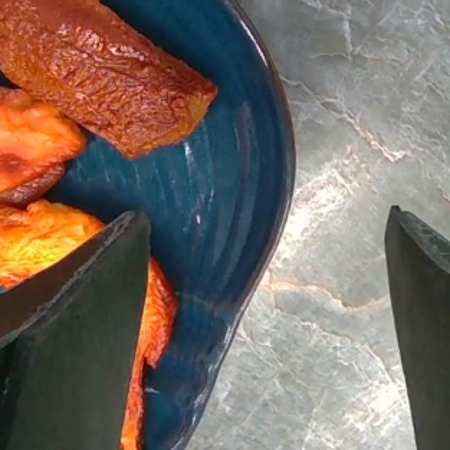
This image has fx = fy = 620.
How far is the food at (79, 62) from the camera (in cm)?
17.8
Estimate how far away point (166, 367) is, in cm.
20.8
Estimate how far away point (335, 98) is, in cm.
20.9
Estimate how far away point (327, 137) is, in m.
0.213
